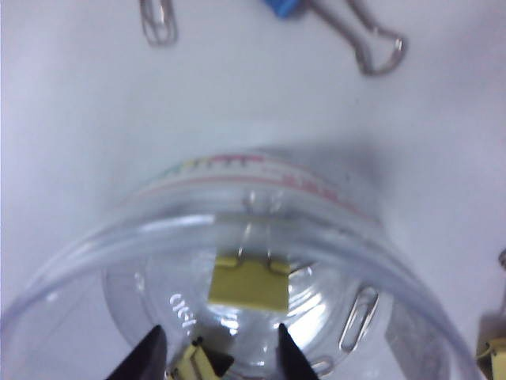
- How far are the gripper fingertips from the yellow clip at (254,284)? Answer in cm. Format: JSON
- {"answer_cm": 2.2}
